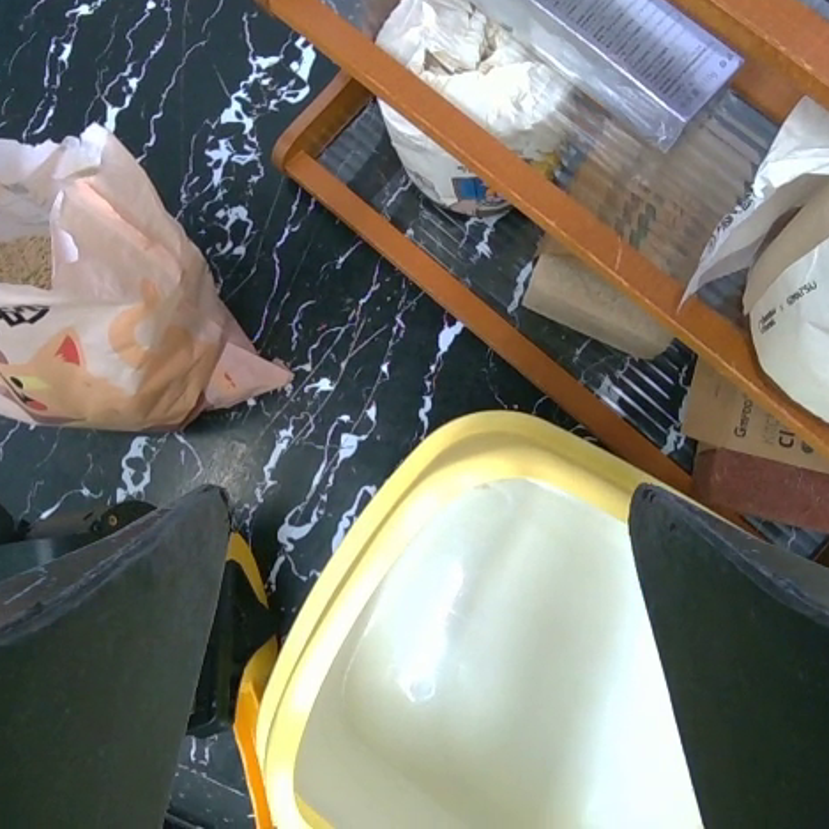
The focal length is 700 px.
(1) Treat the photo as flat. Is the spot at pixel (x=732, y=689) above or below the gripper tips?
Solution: Below.
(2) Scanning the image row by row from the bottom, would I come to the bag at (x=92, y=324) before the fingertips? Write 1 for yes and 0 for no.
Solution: 0.
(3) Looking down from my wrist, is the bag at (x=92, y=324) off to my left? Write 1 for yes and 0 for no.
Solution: 1
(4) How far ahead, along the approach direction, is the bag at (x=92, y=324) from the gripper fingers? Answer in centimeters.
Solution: 19.0 cm.
